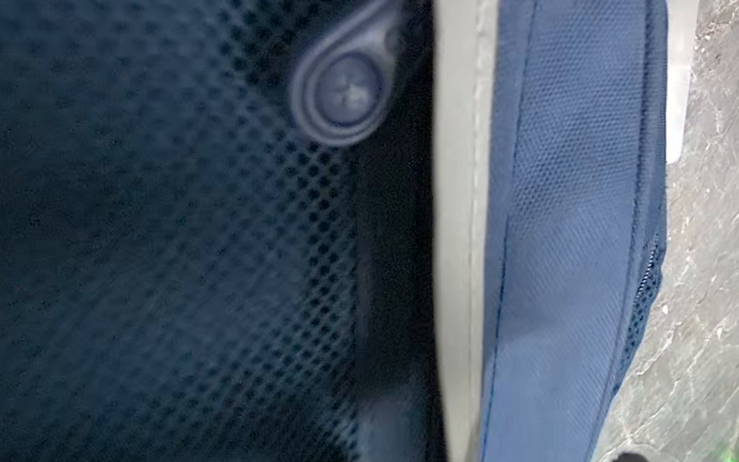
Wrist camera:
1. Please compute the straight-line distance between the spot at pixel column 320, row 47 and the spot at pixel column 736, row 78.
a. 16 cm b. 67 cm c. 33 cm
c
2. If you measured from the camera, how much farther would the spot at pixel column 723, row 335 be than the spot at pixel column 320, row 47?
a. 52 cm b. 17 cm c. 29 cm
c
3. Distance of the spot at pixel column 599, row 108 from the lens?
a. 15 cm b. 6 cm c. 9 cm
c
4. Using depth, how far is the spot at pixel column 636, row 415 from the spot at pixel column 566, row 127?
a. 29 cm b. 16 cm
a
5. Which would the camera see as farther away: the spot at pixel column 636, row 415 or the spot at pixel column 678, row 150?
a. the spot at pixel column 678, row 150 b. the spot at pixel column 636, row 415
b
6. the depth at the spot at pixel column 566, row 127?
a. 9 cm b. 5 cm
a
